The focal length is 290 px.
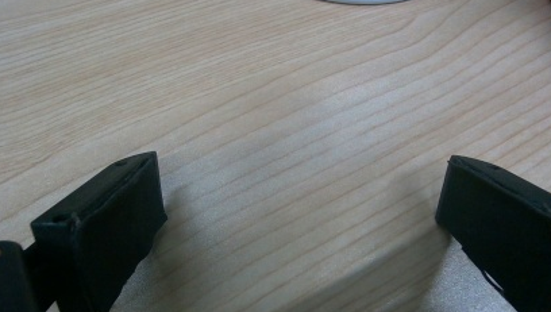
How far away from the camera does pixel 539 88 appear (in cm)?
12.1

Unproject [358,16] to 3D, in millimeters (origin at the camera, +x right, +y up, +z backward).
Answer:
(39, 65, -137)

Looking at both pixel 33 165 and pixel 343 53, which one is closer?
pixel 33 165

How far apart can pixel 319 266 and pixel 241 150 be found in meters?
0.048

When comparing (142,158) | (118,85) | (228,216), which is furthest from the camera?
(118,85)

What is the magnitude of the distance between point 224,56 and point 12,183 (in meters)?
0.091

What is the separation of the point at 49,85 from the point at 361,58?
0.130 meters

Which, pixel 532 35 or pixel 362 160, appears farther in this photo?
pixel 532 35

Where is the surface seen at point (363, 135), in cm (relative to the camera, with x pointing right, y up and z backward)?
(3.3, 0.8, -11.1)

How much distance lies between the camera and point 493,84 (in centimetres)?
12.2

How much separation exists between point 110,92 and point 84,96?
1.0 cm

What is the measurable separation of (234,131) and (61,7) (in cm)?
10.9

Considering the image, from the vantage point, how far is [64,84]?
0.389 ft

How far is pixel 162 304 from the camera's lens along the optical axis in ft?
0.282

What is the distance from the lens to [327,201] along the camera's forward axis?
100 mm

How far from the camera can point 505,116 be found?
0.377 feet

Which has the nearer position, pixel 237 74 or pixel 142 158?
pixel 142 158

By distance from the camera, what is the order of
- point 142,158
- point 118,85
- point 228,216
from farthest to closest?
point 118,85 > point 228,216 > point 142,158

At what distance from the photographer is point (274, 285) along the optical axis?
89 millimetres

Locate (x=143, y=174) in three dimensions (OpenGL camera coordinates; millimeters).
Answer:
(-33, -5, -73)

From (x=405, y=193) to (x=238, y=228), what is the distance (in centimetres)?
5.8

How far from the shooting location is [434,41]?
131 millimetres

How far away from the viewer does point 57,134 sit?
0.357 ft
